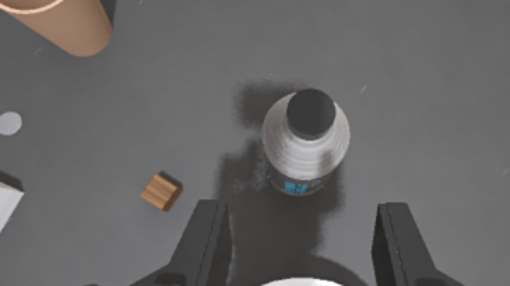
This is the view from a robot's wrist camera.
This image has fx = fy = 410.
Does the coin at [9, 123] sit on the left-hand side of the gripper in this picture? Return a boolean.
true
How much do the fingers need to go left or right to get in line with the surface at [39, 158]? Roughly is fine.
Estimate: 10 inches left.
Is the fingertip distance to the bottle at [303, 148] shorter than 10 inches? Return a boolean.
true
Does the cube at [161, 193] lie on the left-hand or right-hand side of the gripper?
Left, no doubt.
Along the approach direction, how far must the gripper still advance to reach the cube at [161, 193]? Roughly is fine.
It's 7 inches.
